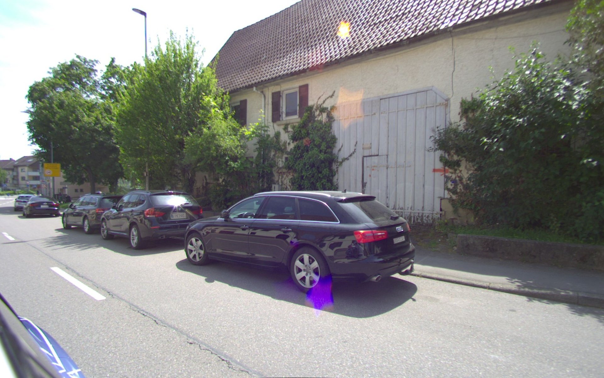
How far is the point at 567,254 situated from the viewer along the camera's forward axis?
5.22 meters

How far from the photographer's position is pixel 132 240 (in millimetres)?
8368

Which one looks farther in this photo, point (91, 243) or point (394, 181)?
point (91, 243)

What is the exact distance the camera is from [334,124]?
35.0 ft

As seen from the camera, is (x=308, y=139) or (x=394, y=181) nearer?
(x=394, y=181)

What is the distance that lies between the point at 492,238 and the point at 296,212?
3.94 m

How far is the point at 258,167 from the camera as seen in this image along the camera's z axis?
1307cm

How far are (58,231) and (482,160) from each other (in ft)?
52.9

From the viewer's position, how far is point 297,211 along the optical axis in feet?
15.8

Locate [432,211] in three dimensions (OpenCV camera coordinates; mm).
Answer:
(3716, 621, 8620)

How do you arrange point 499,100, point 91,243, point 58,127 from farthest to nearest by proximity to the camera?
point 58,127, point 91,243, point 499,100

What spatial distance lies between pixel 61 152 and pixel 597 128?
4806 cm

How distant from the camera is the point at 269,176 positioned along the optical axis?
1261 centimetres

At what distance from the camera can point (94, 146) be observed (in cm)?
2925

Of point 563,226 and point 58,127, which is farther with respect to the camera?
point 58,127

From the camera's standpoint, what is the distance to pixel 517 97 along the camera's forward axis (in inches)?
233

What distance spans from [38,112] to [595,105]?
41637mm

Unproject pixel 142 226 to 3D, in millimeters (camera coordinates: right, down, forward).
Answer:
(-3772, 898, 7647)

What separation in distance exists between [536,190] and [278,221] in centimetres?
490

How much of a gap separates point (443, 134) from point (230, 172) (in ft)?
21.6

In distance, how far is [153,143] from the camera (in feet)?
41.4

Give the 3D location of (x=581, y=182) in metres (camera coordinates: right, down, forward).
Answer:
(5.31, -0.09, 5.85)

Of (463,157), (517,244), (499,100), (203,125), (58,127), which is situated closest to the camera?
(517,244)
